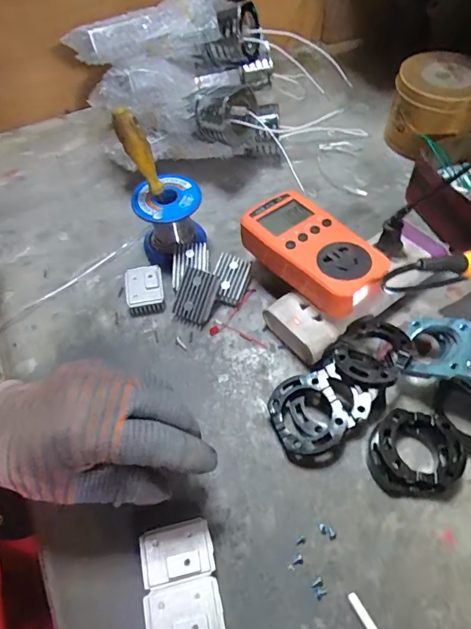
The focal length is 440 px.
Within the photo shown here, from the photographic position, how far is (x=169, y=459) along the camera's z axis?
0.235 meters

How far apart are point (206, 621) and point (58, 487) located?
0.387ft

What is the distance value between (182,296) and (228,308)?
44 millimetres

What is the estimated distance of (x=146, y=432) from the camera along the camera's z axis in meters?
0.231

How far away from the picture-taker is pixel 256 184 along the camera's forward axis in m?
0.499

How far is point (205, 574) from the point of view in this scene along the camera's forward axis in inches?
10.65

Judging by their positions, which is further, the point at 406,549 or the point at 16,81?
the point at 16,81

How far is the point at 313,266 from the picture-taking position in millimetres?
349

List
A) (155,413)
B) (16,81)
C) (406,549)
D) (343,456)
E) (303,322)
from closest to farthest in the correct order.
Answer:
1. (155,413)
2. (406,549)
3. (343,456)
4. (303,322)
5. (16,81)

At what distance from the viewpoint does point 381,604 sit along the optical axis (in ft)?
0.883

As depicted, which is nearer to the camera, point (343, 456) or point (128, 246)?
point (343, 456)

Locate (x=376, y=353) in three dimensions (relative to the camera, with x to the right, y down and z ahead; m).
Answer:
(0.120, 0.033, 0.371)

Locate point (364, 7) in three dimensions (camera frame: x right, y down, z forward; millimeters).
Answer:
(205, -487, 692)

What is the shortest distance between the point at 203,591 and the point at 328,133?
1.596 ft

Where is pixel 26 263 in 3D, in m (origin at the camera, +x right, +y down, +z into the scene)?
(-0.213, -0.052, 0.442)

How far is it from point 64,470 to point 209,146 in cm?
37.7

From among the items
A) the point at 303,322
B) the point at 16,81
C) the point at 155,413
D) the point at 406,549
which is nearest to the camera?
the point at 155,413

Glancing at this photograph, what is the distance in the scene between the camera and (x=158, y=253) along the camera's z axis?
1.422 ft

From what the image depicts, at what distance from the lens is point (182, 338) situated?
0.382m

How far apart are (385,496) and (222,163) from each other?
386 millimetres

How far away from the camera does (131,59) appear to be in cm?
42.5

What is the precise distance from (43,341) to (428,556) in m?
0.340

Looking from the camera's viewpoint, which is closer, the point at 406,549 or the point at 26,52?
the point at 406,549
